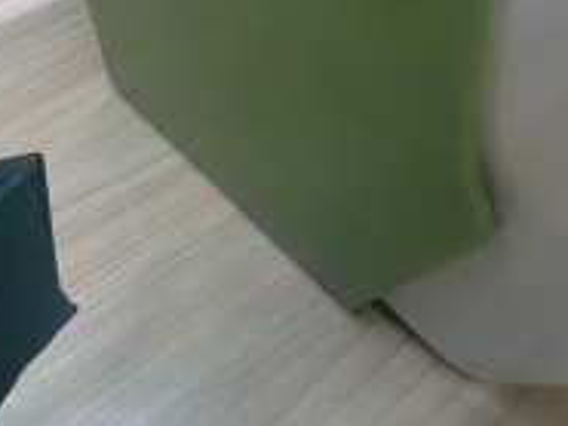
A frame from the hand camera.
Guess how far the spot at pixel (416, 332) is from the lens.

16.7 cm

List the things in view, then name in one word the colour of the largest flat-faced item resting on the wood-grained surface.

Green

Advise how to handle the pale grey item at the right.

Grip it gently by its edge.

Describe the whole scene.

A light, wood-grained surface fills the background, with a large flat-faced item and a pale grey item with a rounded corner at the right. A dark piece with an angular edge pokes in from the left. The picture is slightly blurry and the items are cut off by the frame.

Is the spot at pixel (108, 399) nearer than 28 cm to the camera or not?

yes

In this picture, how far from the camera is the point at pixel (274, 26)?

12.5 cm

